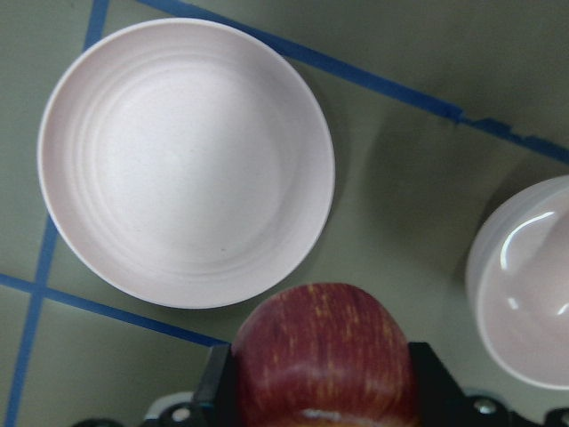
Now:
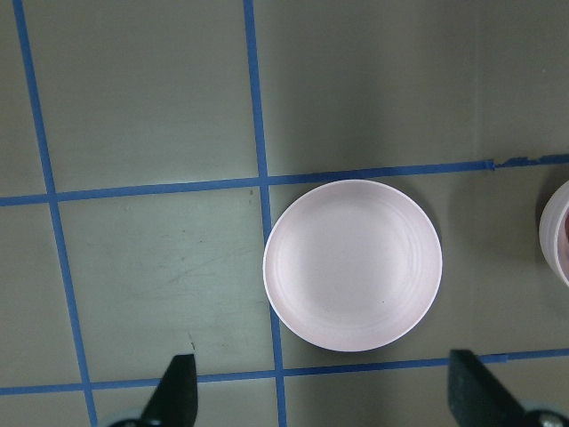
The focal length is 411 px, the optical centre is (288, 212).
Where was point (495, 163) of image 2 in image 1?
[464, 115]
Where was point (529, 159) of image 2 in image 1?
[512, 132]
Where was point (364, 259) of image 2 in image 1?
[219, 176]
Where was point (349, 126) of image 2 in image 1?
out of view
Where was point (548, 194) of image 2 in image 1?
[512, 194]
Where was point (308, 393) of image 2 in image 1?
[74, 333]
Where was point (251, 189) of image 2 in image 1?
out of view
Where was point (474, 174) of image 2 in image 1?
[427, 119]
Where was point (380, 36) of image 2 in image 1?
out of view
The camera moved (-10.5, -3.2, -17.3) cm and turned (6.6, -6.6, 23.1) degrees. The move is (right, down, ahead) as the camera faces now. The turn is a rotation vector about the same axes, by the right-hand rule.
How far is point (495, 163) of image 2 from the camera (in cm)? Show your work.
In image 1: (464, 115)
Lens distortion: small
Corrected for the turn = (464, 115) rotated by (-6.6, 6.6, -23.1) degrees = (470, 88)
Shift in y = 88 - 163 = -75 px
Pixels from centre = 88 - 212 = -124 px
Depth = (focal length * move down - pixels from centre * move ahead) / shift = (411 * (-3.2) - (-124) * (-17.3)) / (-75) = (-1315.2 - 2145.2) / (-75) = -3460.4 / (-75) = 46.1 cm
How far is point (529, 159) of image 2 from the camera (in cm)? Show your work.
In image 1: (512, 132)
Lens distortion: small
Corrected for the turn = (512, 132) rotated by (-6.6, 6.6, -23.1) degrees = (526, 82)
Shift in y = 82 - 159 = -77 px
Pixels from centre = 82 - 212 = -130 px
Depth = (focal length * move down - pixels from centre * move ahead) / shift = (411 * (-3.2) - (-130) * (-17.3)) / (-77) = (-1315.2 - 2249) / (-77) = -3564.2 / (-77) = 46.3 cm
